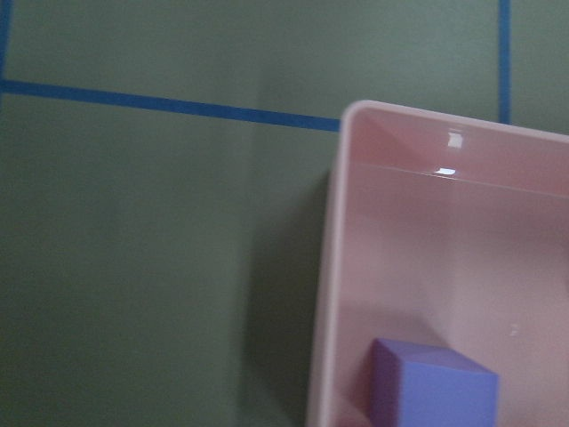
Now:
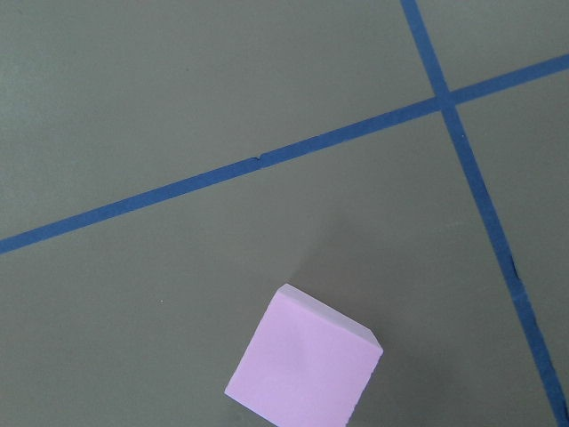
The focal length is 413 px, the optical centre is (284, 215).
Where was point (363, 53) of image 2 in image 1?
[43, 55]
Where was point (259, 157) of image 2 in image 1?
out of view
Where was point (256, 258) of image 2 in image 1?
out of view
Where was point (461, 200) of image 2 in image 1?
[63, 198]
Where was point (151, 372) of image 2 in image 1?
out of view
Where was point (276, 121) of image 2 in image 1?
out of view
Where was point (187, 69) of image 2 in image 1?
out of view
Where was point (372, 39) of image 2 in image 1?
[54, 47]
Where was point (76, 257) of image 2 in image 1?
out of view
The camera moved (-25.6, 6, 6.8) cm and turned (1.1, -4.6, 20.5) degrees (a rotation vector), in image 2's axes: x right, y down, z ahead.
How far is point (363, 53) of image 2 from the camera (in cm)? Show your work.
Match in image 1: (43, 55)
Lens distortion: small
With the camera's turn undone = (43, 55) rotated by (-1.1, 4.6, -20.5) degrees = (49, 155)
Parallax in x = 49 - 363 = -314 px
Pixels from centre = 49 - 284 = -235 px
Depth = (focal length * move right - pixels from centre * move ahead) / parallax = (413 * (-25.6) - (-235) * 6.8) / (-314) = (-10572.8 - (-1598)) / (-314) = -8974.8 / (-314) = 28.6 cm
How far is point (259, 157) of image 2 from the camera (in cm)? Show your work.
Match in image 1: out of view, so can't triangulate
Depth by eye ≈ 28.7 cm
